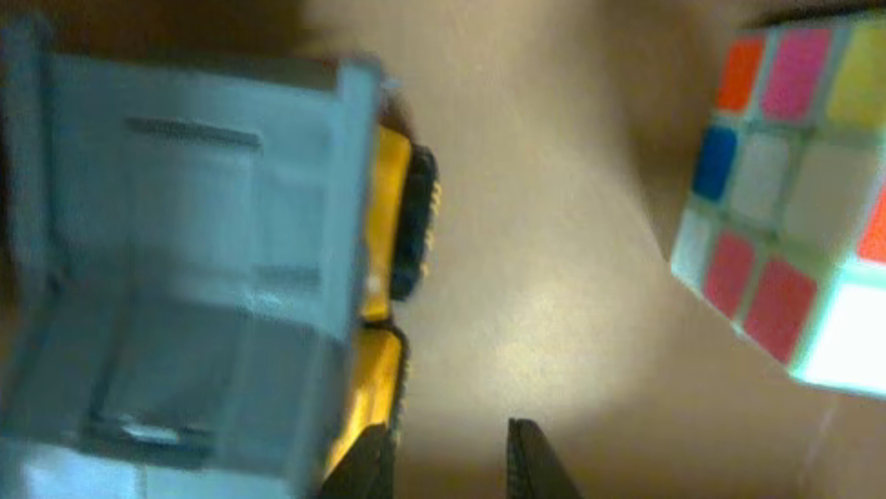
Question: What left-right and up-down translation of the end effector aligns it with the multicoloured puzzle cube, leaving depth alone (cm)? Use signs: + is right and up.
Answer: [6.1, 3.5]

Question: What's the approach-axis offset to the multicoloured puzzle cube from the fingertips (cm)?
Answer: 0.6

